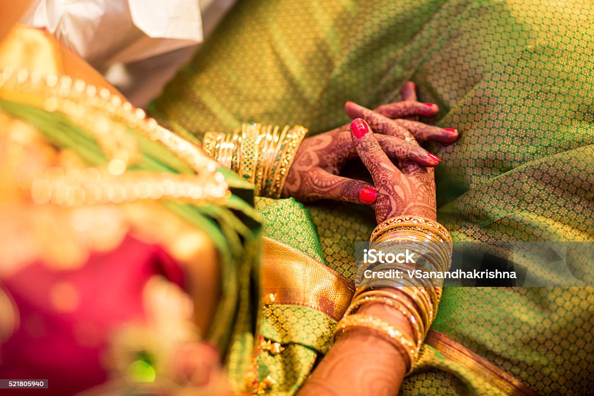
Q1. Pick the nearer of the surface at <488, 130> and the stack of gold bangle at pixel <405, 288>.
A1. the stack of gold bangle at pixel <405, 288>

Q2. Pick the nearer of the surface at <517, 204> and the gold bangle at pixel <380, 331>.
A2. the gold bangle at pixel <380, 331>

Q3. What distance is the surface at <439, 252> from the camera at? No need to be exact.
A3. 21 inches

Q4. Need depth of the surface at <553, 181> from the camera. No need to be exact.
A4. 21 inches

